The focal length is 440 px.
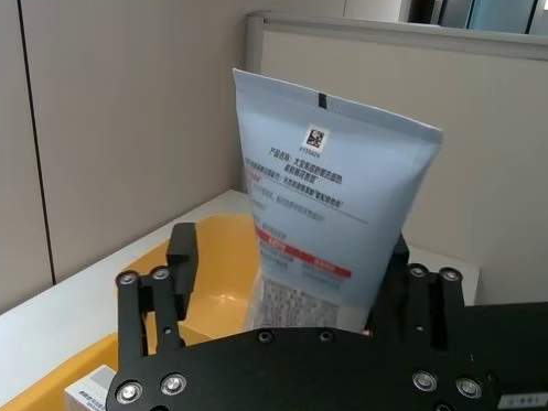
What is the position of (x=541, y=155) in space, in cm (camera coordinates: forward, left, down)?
(66.5, -41.4, -7.7)

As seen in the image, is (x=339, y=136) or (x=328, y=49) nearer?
(x=339, y=136)

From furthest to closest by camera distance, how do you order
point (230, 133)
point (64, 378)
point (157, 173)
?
point (230, 133)
point (157, 173)
point (64, 378)

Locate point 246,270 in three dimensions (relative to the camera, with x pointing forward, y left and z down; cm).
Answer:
(55.2, 3.5, 8.1)

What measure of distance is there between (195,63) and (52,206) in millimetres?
326

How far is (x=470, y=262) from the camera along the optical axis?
0.776 meters

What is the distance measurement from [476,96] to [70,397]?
2.198ft

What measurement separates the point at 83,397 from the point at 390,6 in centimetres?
160.4

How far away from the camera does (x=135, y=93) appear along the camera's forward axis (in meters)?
0.604

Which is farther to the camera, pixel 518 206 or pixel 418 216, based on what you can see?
pixel 418 216

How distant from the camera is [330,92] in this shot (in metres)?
0.792

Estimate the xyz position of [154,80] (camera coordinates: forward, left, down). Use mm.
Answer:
(634, 177, -185)

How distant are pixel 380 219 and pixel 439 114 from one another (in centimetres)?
63.9

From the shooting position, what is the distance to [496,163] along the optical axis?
0.700m

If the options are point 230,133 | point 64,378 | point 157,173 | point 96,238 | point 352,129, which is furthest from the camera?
point 230,133

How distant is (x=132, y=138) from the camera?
63.2 centimetres

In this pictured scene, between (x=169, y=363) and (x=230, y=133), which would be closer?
(x=169, y=363)

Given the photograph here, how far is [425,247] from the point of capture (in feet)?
2.641

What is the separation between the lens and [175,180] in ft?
2.515

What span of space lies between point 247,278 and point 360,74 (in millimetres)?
422

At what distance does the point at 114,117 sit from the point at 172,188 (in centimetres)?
21.0

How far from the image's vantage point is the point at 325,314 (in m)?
0.162

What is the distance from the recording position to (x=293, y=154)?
14.6cm
